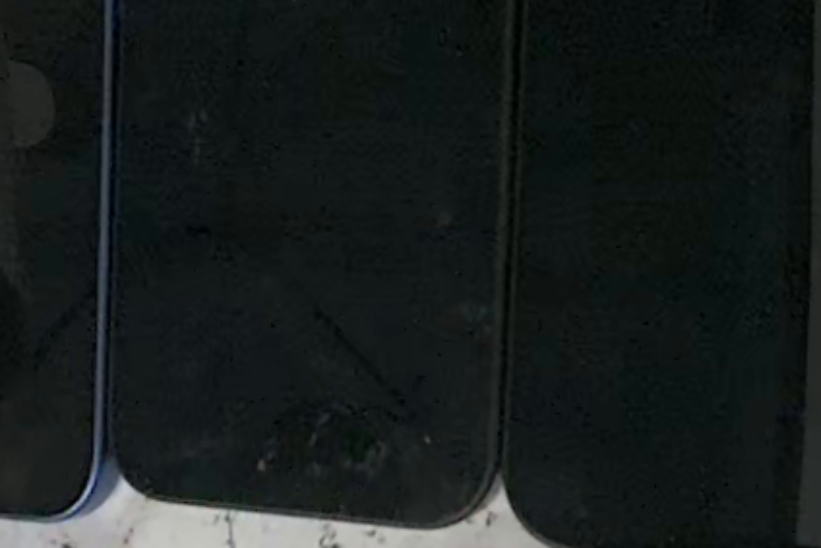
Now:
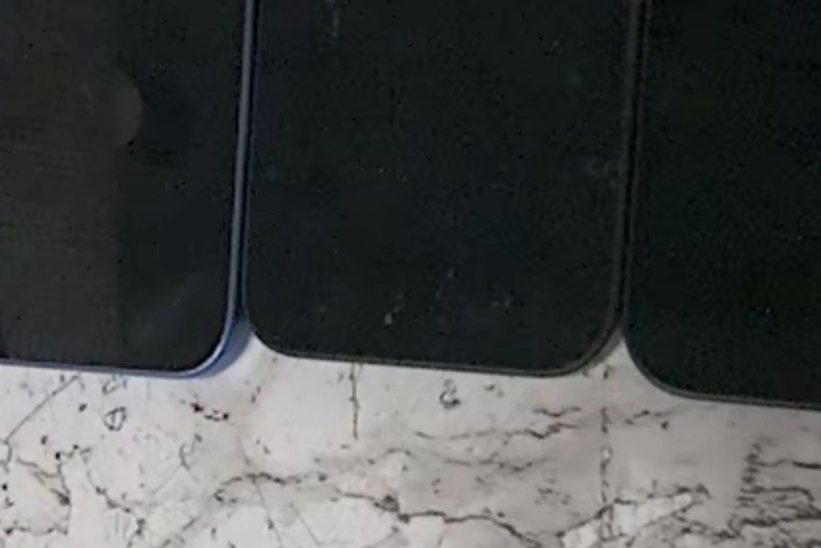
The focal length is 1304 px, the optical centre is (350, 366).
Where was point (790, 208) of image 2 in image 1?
[671, 357]
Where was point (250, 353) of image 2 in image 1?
[119, 496]
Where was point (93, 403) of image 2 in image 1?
out of view
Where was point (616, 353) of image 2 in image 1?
[497, 503]
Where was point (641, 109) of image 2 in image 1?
[516, 249]
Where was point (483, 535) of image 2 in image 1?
out of view
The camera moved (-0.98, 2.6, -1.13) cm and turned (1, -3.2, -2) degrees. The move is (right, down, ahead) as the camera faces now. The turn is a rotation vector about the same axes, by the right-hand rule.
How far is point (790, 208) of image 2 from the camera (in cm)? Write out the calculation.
Same point in image 1: (671, 357)
Lens distortion: small, but non-square pixels can throw off triangulation
Estimated depth ~ 19.5 cm
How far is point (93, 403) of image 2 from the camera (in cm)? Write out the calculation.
Same point in image 1: out of view, so can't triangulate
Estimated depth ~ 26.2 cm
